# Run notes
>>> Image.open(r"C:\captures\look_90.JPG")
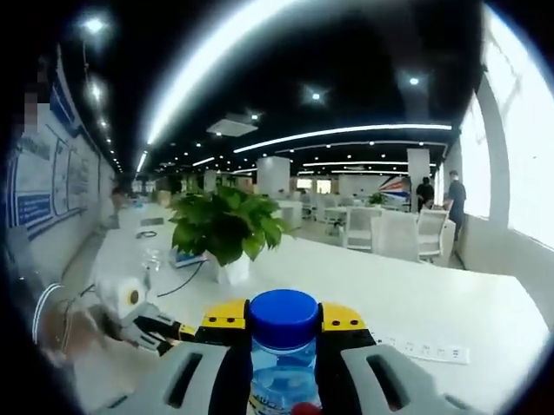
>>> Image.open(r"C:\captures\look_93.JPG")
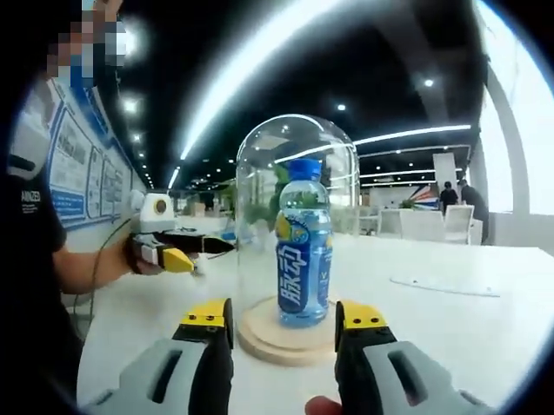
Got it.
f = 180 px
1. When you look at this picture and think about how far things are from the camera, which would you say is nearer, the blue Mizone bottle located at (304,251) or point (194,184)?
The blue Mizone bottle located at (304,251)
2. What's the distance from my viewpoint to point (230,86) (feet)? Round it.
Around 8 ft
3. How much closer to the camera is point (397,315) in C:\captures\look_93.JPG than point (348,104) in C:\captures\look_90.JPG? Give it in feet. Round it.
8 ft
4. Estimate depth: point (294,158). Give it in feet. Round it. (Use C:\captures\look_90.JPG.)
Around 17 ft
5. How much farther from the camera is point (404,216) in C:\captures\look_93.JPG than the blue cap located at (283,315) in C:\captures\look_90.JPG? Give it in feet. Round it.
4 ft
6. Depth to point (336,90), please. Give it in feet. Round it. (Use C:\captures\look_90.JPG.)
Around 8 ft
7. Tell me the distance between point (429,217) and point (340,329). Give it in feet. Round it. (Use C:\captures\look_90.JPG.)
Around 7 ft
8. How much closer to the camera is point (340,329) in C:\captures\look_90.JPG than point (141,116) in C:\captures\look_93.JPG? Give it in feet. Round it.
8 ft
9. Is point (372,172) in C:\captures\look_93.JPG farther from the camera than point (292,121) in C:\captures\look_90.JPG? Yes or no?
Yes
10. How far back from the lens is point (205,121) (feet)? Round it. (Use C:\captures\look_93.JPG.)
Around 11 ft
